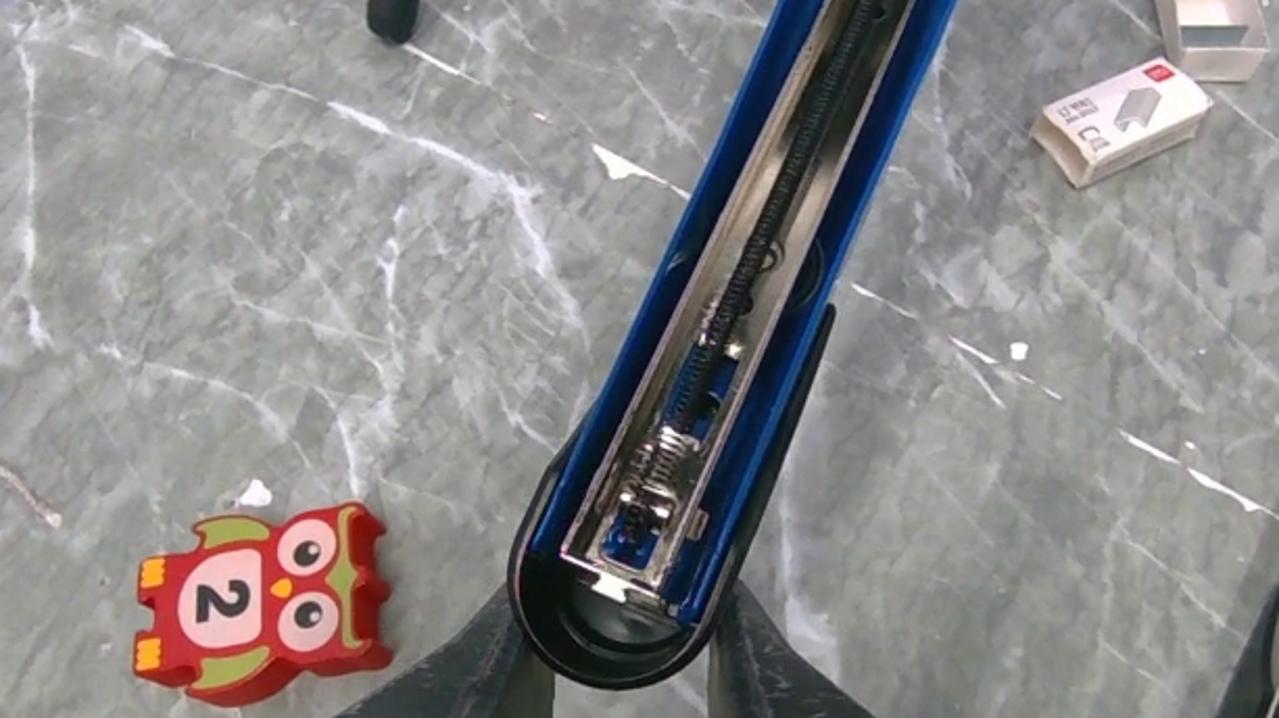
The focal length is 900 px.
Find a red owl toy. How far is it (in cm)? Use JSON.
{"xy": [263, 602], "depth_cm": 26.3}
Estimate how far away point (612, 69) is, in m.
0.364
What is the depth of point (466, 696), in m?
0.093
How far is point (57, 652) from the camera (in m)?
0.279
